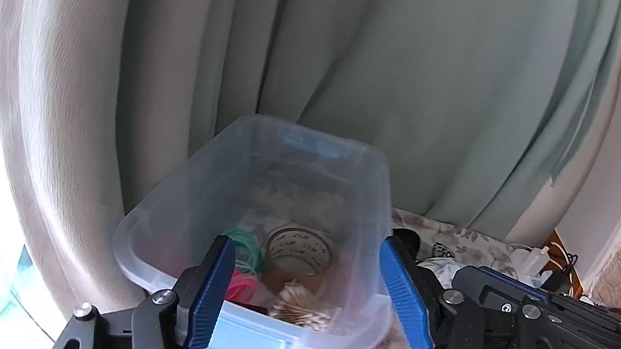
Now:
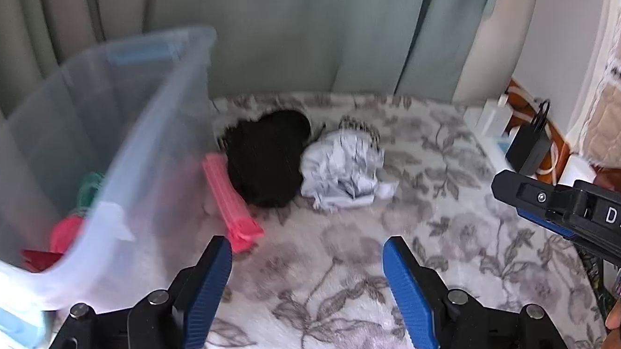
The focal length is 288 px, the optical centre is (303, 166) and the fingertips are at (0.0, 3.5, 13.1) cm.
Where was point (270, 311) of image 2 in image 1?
out of view
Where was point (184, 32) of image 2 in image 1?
[359, 147]
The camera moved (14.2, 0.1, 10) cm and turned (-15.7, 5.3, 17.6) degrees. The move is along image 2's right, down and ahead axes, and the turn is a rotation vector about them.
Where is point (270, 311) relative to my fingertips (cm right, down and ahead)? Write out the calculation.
Match in image 1: out of view, so can't triangulate
Depth by eye ~ 22.6 cm
Right of the camera ~ -2.9 cm
Down from the camera ~ 12.6 cm
Offset = (right, down, depth) - fingertips = (-2.9, 12.6, 22.6) - (0.0, 3.5, 13.1) = (-2.9, 9.1, 9.5) cm
Between the fingers? no
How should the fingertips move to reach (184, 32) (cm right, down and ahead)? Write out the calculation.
Match in image 1: (359, 147)
Lens distortion: too large to triangulate
Depth by eye ~ 27.5 cm
Right of the camera ~ -13.3 cm
Down from the camera ~ -14.9 cm
Offset = (right, down, depth) - fingertips = (-13.3, -14.9, 27.5) - (0.0, 3.5, 13.1) = (-13.3, -18.4, 14.4) cm
Between the fingers? no
